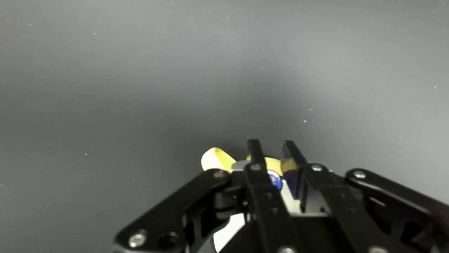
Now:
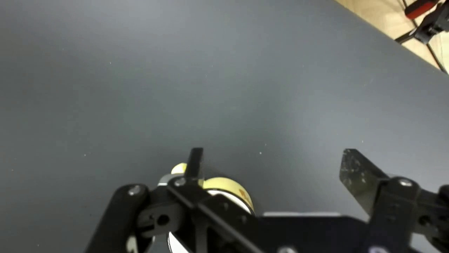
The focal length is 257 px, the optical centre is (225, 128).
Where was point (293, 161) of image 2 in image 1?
[347, 125]
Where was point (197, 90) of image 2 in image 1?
[213, 52]
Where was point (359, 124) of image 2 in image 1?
[429, 66]
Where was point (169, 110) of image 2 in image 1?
[182, 83]
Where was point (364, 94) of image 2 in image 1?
[435, 25]
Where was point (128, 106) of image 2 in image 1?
[129, 86]
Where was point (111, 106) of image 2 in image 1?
[108, 89]
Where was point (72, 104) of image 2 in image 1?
[58, 93]
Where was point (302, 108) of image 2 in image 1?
[353, 55]
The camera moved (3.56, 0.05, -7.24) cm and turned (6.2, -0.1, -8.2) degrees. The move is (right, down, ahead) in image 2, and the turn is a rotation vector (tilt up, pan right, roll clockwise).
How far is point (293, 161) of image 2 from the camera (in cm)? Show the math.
In image 1: (347, 125)
Lens distortion: small
Without the rotation = (347, 125) rotated by (-6.2, 0.1, 8.2) degrees = (346, 170)
Shift in x = 346 - 293 = 53 px
Pixels from centre = 346 - 225 = 121 px
Depth = (focal length * move right - pixels from centre * move ahead) / shift = (257 * 3.56 - 121 * (-7.24)) / 53 = (914.92 - (-876.04)) / 53 = 1790.96 / 53 = 33.8 cm
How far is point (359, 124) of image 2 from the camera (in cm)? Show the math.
In image 1: (429, 66)
Lens distortion: small
Without the rotation = (429, 66) rotated by (-6.2, 0.1, 8.2) degrees = (432, 124)
Shift in x = 432 - 359 = 73 px
Pixels from centre = 432 - 225 = 207 px
Depth = (focal length * move right - pixels from centre * move ahead) / shift = (257 * 3.56 - 207 * (-7.24)) / 73 = (914.92 - (-1498.68)) / 73 = 2413.6 / 73 = 33.1 cm
